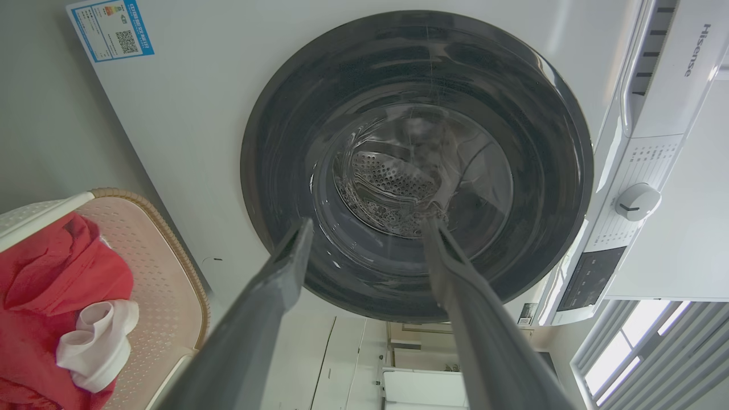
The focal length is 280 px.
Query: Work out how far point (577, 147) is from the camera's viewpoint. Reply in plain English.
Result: Depth: 311 mm.
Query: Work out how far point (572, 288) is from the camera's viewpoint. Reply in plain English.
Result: Depth: 459 mm.
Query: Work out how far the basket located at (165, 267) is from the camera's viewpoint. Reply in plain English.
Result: Depth: 411 mm.
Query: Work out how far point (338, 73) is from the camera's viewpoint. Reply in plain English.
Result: Depth: 315 mm.
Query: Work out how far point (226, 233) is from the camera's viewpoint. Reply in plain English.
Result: Depth: 508 mm.
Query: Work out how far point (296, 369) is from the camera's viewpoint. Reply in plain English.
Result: Depth: 1358 mm.
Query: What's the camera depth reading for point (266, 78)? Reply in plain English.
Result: I'd say 351 mm.
